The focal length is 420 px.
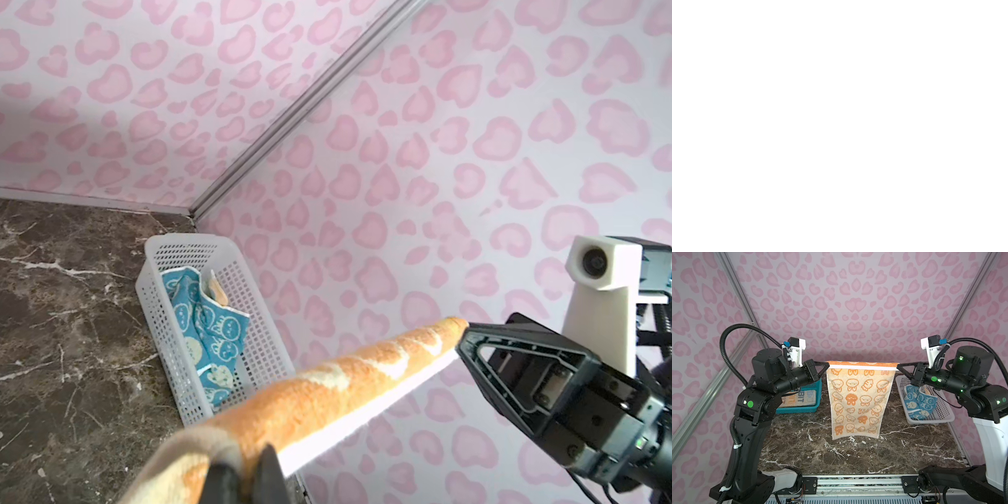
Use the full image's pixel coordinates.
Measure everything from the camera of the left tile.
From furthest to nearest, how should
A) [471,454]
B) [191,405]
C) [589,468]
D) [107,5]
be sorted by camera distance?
[471,454] → [191,405] → [107,5] → [589,468]

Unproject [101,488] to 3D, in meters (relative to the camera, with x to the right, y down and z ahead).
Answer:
(-0.318, 0.301, 0.524)

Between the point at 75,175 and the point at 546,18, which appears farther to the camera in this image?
the point at 546,18

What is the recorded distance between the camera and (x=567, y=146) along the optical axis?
741 mm

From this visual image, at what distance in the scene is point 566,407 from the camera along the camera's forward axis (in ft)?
1.084

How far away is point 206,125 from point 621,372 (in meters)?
0.719

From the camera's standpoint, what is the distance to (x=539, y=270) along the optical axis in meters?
0.766

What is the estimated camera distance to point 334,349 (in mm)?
914

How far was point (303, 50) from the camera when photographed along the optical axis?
2.596 feet

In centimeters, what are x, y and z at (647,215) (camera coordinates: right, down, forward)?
(42.6, -5.2, 70.9)

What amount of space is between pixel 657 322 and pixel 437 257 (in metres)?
0.470

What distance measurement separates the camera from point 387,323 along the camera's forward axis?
86.9cm

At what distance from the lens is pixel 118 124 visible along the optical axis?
2.164 ft

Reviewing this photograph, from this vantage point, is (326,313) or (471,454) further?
(326,313)

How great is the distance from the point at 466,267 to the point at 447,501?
15.49 inches

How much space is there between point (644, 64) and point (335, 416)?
0.772m

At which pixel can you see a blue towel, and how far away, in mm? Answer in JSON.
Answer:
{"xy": [208, 328], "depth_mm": 797}

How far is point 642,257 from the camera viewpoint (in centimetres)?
32.8
